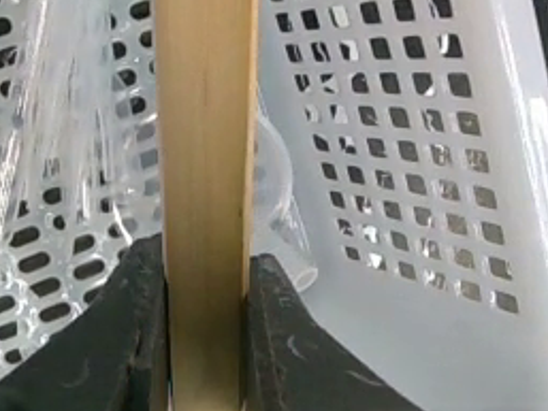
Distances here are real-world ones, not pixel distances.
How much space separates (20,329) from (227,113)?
20.0 centimetres

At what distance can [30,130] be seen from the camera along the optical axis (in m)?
0.262

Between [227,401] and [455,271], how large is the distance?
130 mm

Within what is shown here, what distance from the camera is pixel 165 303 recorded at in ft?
0.393

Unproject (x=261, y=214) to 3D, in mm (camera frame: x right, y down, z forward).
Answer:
(-5, 3, 293)

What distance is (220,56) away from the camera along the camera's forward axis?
0.318 ft

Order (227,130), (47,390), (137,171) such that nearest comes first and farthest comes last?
(47,390) < (227,130) < (137,171)

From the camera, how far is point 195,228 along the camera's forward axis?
0.364 feet

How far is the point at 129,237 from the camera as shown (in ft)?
0.924

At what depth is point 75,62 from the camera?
26.1 centimetres

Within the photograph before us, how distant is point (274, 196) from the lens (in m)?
0.292

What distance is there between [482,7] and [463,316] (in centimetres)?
9.6

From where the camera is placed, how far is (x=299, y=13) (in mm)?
253

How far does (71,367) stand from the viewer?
0.088 meters

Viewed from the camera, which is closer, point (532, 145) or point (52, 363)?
point (52, 363)

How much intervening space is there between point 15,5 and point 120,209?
0.075 metres

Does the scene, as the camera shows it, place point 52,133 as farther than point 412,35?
Yes

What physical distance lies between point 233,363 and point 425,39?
0.120 meters

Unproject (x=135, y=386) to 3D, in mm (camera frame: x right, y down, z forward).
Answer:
(-14, 19, 86)

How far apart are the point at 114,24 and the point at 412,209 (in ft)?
0.366

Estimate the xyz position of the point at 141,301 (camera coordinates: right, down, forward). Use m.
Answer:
(-0.018, 0.013, 0.111)

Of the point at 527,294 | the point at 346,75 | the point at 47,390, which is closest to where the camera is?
the point at 47,390

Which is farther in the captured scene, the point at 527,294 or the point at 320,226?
the point at 320,226
